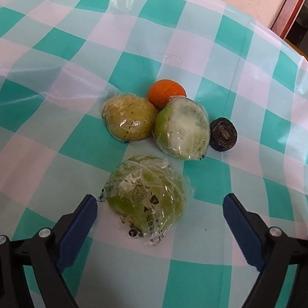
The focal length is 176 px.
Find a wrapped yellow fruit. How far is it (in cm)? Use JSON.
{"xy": [128, 118], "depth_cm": 15.9}
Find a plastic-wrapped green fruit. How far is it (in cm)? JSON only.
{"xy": [147, 194], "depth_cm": 10.1}
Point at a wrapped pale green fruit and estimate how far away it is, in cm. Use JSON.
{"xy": [182, 127], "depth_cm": 15.5}
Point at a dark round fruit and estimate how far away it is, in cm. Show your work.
Position in the image: (224, 134)
Edges: (223, 152), (224, 117)
Span in the image = √((224 - 223)² + (152 - 117)²) = 35 px
True span ≈ 4.1 cm
Distance from the camera = focal length · true span / span in the image = 176 · 4.1 / 35 = 20.6 cm
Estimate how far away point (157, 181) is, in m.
0.11
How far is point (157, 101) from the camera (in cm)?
18.0
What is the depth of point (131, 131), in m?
0.16
